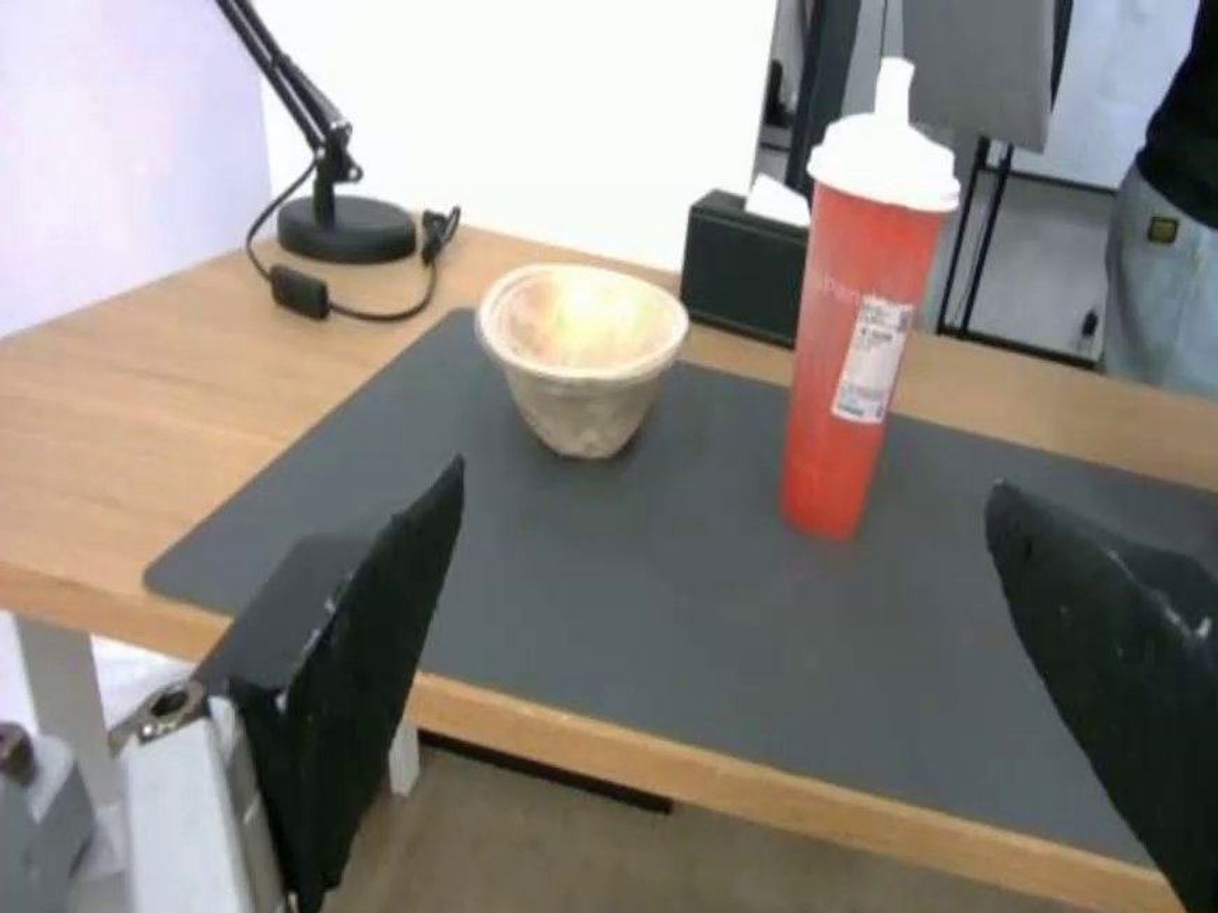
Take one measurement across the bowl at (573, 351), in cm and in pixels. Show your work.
Real size ≈ 13.2 cm
Edge pixels: (481, 303), (655, 394)
Size in the image = √((655 − 481)² + (394 − 303)²) = 196 px
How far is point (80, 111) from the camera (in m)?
0.83
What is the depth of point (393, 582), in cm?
10.1
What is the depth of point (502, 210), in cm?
93.9
